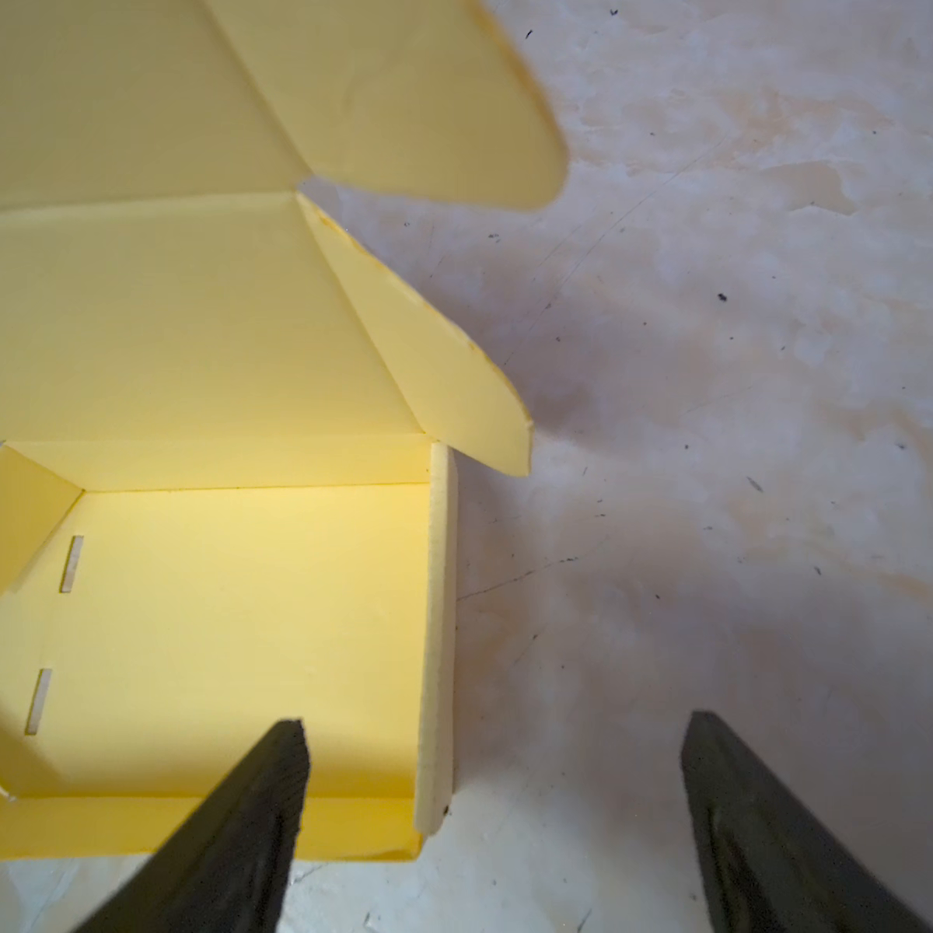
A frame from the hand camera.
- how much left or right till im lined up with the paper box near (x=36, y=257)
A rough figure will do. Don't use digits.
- Eight centimetres left.
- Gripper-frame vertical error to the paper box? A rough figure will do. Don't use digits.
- Eight centimetres up.
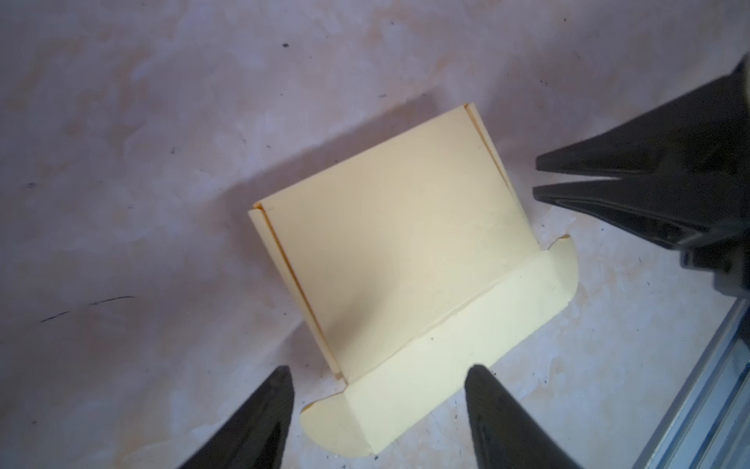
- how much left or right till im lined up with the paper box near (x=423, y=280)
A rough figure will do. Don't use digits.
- Three centimetres right.
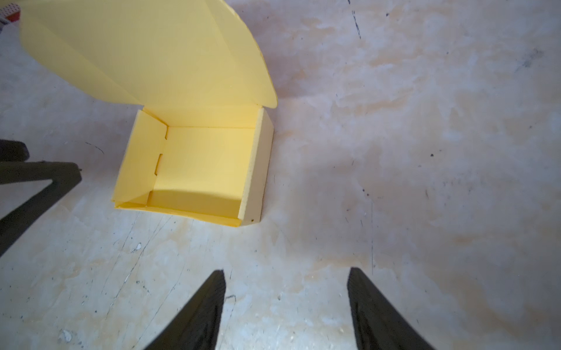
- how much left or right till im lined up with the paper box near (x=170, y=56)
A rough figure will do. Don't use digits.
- Eight centimetres left.
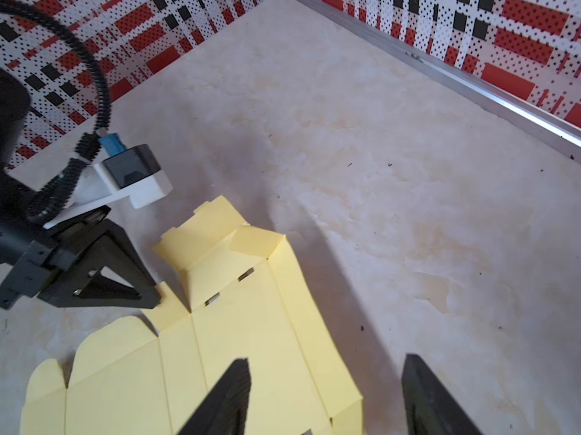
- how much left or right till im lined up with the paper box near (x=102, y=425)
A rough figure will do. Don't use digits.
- Twenty-one centimetres left.
